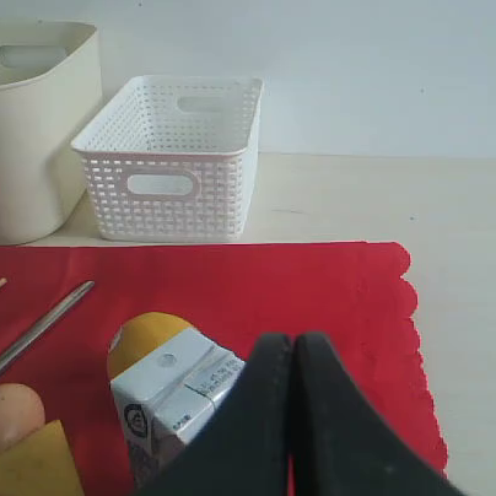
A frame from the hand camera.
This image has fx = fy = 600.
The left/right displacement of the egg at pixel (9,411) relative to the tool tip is 14.4 cm to the left.
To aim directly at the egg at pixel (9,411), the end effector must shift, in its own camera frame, down.
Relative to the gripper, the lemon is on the left.
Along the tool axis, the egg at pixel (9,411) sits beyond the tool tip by 16.1 cm.
